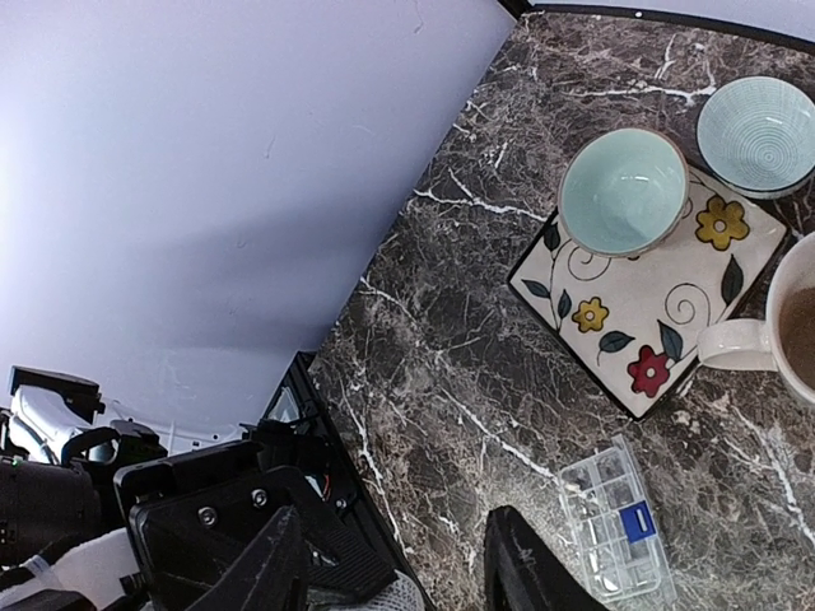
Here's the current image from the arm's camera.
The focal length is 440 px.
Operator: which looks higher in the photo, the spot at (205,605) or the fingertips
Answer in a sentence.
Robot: In the photo, the fingertips appear higher than the spot at (205,605).
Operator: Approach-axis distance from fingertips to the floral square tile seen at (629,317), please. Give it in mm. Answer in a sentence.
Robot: Moving straight along its axis, the tool tip reaches the level of the floral square tile seen at (629,317) after 246 millimetres.
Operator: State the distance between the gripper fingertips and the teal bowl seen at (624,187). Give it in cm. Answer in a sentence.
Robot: The teal bowl seen at (624,187) sits 35.9 centimetres from the gripper's fingertips.
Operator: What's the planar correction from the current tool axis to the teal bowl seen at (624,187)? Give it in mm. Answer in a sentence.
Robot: Aligning the claw with the teal bowl seen at (624,187) in the gripper's frame takes 203 millimetres to the right and 35 millimetres up.
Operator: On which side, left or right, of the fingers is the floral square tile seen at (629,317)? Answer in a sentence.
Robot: With respect to the fingers, the floral square tile seen at (629,317) is located on the right.
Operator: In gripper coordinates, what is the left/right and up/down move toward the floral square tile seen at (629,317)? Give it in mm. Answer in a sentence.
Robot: The alignment correction needed for the floral square tile seen at (629,317) in the gripper's frame is 203 millimetres to the right and 70 millimetres down.
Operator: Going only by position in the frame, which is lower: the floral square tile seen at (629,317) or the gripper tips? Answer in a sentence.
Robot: In the frame, the gripper tips appear lower than the floral square tile seen at (629,317).
